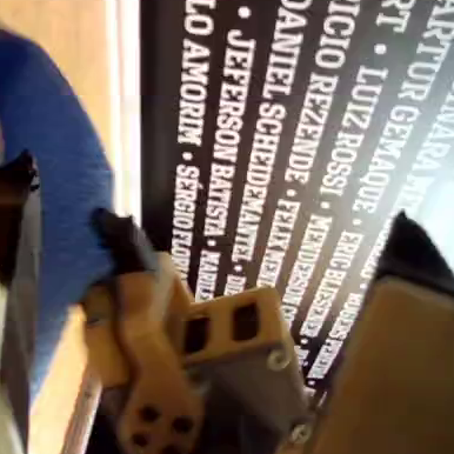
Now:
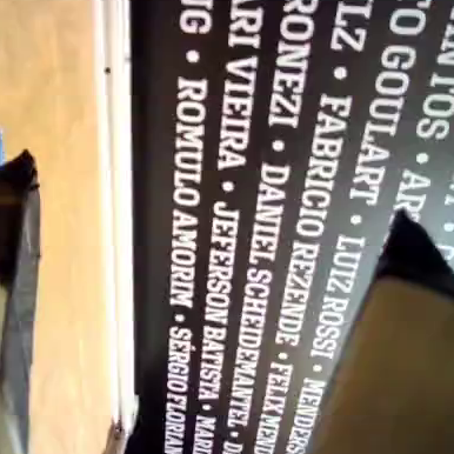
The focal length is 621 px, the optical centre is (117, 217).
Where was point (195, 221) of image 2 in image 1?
[207, 53]
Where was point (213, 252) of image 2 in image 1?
[225, 86]
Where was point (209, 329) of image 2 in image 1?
[217, 167]
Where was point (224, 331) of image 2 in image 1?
[232, 168]
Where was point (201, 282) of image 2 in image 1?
[211, 120]
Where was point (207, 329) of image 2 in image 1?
[215, 167]
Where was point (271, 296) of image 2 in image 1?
[283, 133]
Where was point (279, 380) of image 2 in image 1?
[285, 217]
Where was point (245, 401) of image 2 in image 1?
[250, 237]
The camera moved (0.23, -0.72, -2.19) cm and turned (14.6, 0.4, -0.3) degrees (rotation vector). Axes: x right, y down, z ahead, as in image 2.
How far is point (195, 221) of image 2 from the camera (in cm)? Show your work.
Same point in image 1: (207, 53)
Lens distortion: small
Without the rotation = (207, 53) rotated by (-14.6, -0.4, 0.3) degrees = (200, 215)
Disparity in y = 215 − 221 = -6 px, too small to triangulate
Estimated depth ≈ 68.7 cm
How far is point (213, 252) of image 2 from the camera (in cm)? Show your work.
Same point in image 1: (225, 86)
Lens distortion: small
Without the rotation = (225, 86) rotated by (-14.6, -0.4, 0.3) degrees = (219, 247)
Disparity in x = 219 − 213 = 6 px, too small to triangulate
Estimated depth ≈ 70.7 cm
